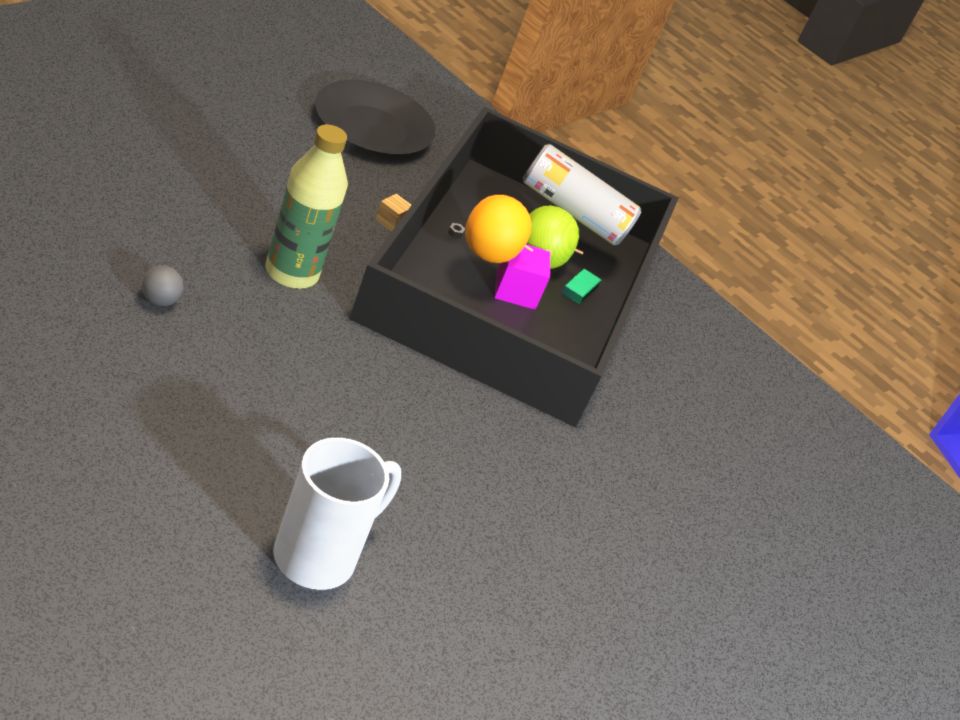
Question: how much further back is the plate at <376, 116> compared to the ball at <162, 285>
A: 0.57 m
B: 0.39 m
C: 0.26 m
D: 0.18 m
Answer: B

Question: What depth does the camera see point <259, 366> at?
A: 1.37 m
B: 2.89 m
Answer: A

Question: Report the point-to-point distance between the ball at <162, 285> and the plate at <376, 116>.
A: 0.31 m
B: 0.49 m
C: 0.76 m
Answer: B

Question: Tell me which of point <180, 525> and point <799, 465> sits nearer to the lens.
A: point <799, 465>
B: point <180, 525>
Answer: B

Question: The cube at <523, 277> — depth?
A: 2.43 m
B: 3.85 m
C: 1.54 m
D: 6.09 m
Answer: C

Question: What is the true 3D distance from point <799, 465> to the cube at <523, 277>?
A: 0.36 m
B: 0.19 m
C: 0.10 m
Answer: A

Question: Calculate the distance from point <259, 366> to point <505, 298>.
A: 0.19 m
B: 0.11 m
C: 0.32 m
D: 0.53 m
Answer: C

